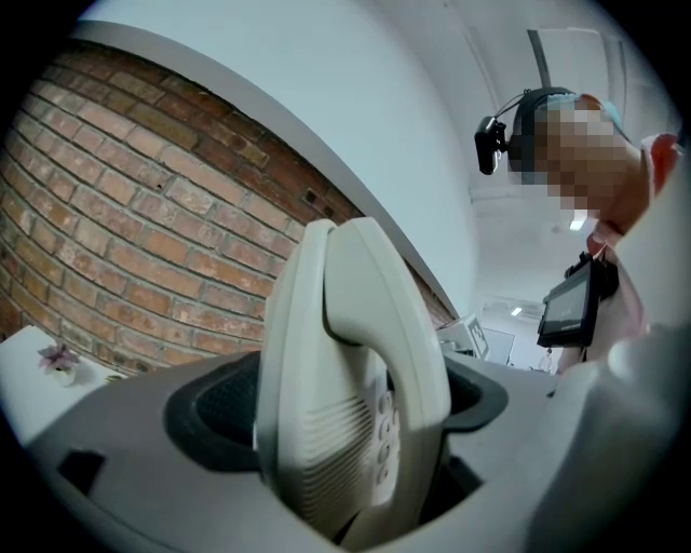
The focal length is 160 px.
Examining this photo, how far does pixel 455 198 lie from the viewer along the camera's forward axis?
100.2 cm

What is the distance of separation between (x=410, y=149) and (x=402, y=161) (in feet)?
0.39

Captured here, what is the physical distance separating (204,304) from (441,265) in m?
1.04

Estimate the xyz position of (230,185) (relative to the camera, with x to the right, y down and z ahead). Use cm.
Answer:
(-26.6, -20.7, 30.0)

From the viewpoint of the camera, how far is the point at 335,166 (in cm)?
36.0

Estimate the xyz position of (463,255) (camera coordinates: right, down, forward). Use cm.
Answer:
(109.8, -18.6, 133.0)

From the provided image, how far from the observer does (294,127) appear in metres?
0.27

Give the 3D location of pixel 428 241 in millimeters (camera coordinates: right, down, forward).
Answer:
(374, -155, 693)

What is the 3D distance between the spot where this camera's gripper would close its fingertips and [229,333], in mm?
379

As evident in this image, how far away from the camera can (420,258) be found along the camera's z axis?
677 millimetres

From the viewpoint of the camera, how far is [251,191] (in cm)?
33.3

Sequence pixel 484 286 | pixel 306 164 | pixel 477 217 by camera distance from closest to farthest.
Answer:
pixel 306 164 < pixel 477 217 < pixel 484 286

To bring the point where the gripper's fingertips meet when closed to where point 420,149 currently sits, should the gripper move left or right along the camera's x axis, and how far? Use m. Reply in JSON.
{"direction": "right", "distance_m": 0.324}

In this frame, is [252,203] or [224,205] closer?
[224,205]

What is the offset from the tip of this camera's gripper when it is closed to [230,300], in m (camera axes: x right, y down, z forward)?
(-0.280, 0.007, 0.223)

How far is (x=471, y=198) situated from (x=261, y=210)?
2.18 metres

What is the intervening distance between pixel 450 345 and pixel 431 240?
0.67m

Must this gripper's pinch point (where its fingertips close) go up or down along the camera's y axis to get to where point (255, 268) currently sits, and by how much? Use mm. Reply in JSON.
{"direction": "up", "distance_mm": 70}

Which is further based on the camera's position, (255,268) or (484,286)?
(484,286)

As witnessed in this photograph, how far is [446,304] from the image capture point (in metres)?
1.31

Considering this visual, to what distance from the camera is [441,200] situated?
790mm

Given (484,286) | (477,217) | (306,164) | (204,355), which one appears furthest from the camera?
(484,286)

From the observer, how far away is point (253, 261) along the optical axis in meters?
0.36

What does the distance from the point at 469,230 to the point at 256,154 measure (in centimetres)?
191.9

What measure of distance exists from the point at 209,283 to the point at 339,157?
1.338 ft

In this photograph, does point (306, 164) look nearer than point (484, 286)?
Yes

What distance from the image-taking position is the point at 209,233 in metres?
0.29
